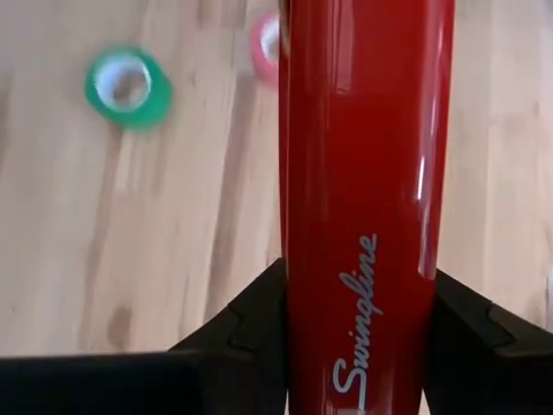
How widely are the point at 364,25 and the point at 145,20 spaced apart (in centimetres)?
33.9

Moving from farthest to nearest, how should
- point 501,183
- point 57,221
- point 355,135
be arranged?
point 57,221, point 501,183, point 355,135

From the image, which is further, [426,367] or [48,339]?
[48,339]

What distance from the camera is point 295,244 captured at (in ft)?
0.25

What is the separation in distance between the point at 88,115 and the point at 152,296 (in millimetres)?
166

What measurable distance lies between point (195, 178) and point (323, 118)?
267mm

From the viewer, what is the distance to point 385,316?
72 millimetres

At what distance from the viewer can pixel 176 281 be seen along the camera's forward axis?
314 mm

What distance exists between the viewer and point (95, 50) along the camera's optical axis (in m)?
0.35

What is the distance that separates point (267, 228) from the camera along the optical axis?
31.4cm

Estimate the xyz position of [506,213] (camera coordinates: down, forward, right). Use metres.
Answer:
(0.005, 0.298, 0.197)

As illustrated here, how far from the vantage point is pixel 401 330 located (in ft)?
0.24

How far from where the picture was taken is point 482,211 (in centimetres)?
30.0

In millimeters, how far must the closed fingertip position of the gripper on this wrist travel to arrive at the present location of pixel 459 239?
232

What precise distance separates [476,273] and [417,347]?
260 mm

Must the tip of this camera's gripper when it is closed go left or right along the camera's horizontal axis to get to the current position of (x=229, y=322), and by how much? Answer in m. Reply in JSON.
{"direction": "left", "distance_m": 0.031}

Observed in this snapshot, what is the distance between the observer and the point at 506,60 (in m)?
0.32

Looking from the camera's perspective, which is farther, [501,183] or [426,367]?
[501,183]

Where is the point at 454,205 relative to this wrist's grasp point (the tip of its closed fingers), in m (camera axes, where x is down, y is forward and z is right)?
(-0.020, 0.195, 0.130)

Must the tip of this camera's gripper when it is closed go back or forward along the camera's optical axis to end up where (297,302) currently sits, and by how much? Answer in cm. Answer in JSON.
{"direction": "back", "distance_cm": 3.1}

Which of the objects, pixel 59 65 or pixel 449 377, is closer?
pixel 449 377

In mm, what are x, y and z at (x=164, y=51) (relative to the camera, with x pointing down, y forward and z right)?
(-139, 342, -98)

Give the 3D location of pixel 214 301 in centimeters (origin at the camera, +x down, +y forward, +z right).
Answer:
(7.6, 30.9, -4.9)

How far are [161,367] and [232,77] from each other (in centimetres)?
32.6

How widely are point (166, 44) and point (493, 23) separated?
0.30m

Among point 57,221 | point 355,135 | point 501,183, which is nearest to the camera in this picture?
point 355,135

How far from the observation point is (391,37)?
2.56 inches
